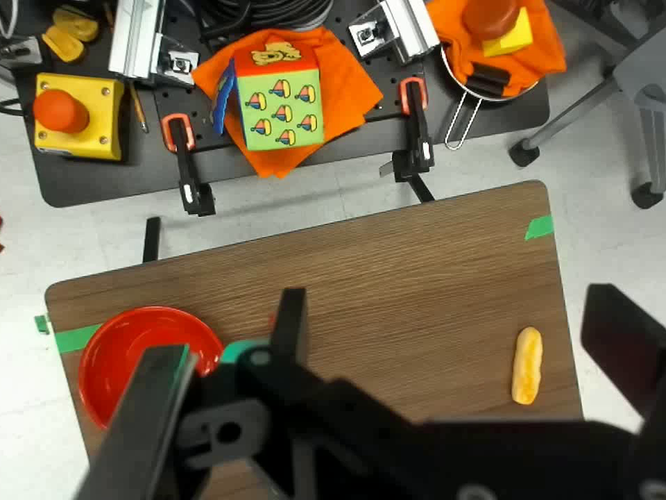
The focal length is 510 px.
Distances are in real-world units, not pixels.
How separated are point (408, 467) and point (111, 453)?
0.164 ft

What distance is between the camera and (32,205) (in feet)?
4.090

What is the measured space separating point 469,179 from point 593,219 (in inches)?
15.77

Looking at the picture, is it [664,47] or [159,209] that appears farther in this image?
[159,209]

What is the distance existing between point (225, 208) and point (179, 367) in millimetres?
1233

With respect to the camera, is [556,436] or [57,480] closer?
[556,436]

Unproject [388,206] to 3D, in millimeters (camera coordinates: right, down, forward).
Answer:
(147, -115, 1338)

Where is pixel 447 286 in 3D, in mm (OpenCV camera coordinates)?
(149, 47, 652)

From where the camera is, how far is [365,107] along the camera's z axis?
1.956 ft

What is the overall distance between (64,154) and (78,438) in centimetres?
99.5

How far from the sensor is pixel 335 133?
0.592 meters

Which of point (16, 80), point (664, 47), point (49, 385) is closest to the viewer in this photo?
point (16, 80)

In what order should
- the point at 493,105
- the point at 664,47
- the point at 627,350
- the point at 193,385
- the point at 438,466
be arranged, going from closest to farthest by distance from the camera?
the point at 438,466, the point at 193,385, the point at 627,350, the point at 493,105, the point at 664,47

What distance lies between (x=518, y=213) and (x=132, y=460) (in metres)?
0.642

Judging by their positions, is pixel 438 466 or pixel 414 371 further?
pixel 414 371

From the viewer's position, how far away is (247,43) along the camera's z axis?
1.806ft

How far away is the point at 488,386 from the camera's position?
0.670 meters

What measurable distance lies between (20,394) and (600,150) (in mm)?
1667

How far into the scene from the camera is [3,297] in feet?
4.112

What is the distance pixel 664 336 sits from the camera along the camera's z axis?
0.123 m

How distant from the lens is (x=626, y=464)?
0.076 m

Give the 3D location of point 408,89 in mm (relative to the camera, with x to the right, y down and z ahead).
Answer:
(90, -191, 601)

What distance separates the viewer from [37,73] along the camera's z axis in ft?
1.842
